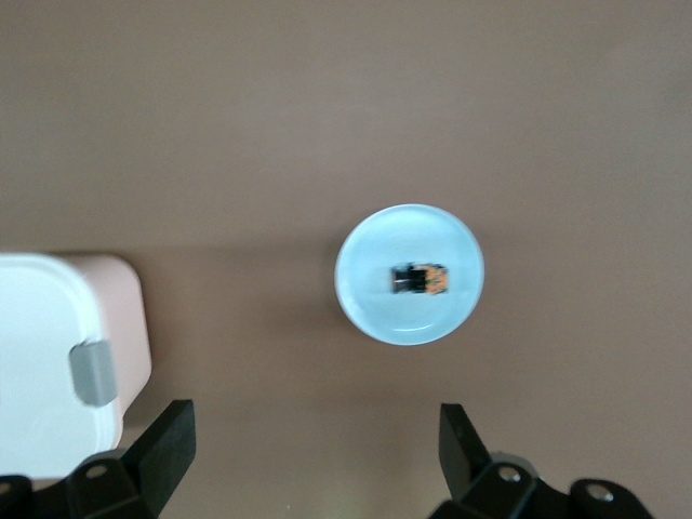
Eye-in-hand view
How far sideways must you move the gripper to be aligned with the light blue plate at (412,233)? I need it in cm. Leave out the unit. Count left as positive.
-9.5
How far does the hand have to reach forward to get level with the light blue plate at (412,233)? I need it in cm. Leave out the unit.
37.7
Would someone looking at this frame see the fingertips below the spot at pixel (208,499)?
no
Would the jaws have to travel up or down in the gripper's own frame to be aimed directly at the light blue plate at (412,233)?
up
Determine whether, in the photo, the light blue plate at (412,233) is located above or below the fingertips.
above
